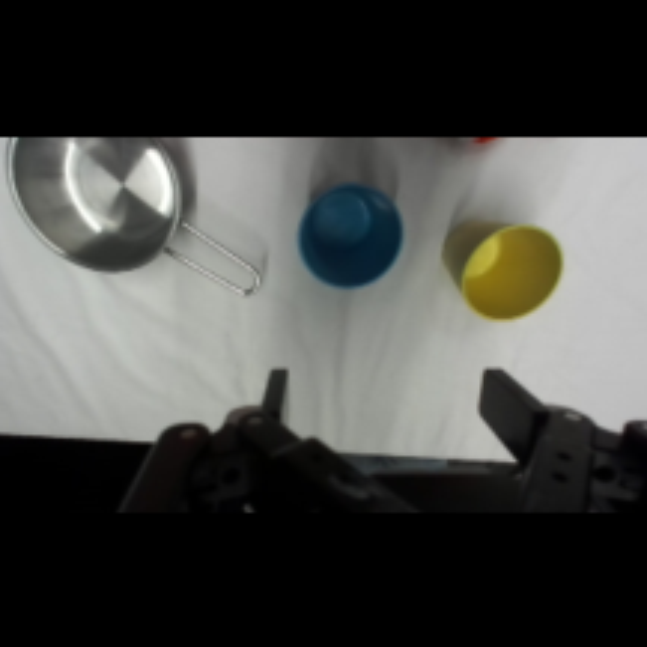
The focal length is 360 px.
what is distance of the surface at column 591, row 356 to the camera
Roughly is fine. roughly 16 in
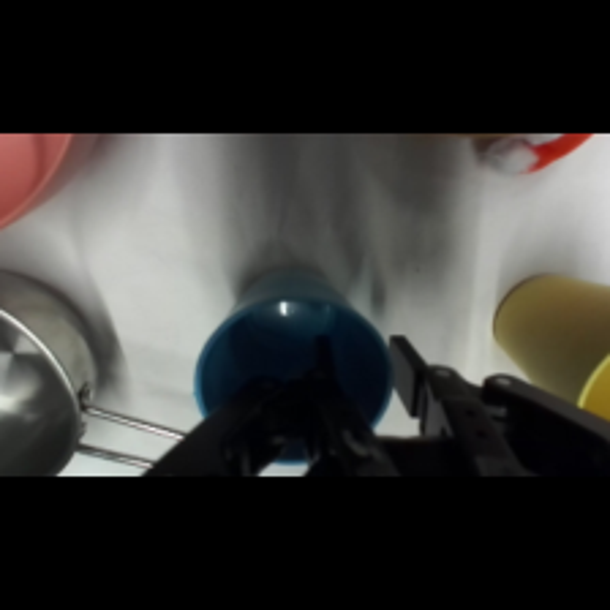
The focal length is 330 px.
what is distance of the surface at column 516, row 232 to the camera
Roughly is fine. roughly 8 in
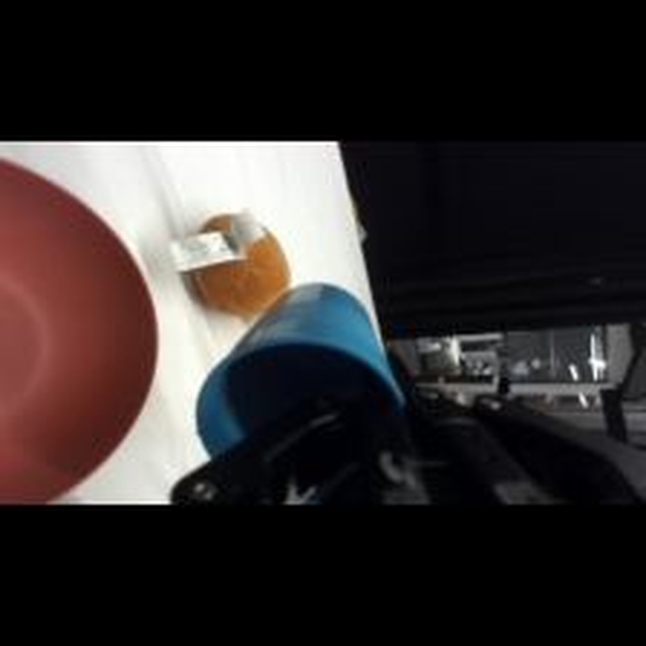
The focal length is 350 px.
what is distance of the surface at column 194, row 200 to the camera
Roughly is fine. roughly 14 in
